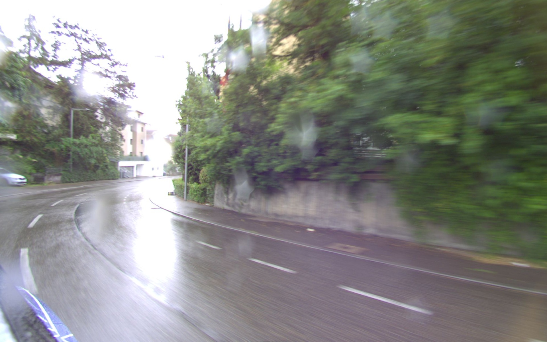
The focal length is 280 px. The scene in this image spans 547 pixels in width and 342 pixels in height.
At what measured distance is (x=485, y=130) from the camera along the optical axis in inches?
201

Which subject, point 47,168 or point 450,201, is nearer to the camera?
point 450,201

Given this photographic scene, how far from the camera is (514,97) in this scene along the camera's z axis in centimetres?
425

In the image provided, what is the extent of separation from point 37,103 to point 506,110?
127 feet

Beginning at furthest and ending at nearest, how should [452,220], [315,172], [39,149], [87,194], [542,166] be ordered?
1. [39,149]
2. [87,194]
3. [315,172]
4. [452,220]
5. [542,166]

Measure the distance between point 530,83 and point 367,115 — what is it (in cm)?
251

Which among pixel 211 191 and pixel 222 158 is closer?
pixel 222 158

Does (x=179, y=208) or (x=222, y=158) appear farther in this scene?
(x=179, y=208)

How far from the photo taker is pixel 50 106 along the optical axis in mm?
37929

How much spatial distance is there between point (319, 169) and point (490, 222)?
12.5ft

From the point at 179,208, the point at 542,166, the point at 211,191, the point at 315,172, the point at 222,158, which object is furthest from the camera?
the point at 211,191

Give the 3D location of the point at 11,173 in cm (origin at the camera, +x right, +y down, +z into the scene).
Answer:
(-2094, 32, 2310)

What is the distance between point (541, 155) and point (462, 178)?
1175 mm

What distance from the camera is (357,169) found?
279 inches

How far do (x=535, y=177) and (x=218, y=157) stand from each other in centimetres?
946

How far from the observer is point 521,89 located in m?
4.21

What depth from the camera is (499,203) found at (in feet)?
16.9

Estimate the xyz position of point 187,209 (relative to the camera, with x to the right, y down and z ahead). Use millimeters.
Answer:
(-3390, 1567, 11750)

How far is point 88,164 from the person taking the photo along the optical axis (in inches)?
1411

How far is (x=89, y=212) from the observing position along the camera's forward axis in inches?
429

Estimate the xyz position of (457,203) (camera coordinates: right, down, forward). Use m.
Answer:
(3.70, 0.64, 5.57)

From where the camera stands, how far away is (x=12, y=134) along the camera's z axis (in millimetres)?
27403

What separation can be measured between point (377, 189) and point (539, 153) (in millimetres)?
2925
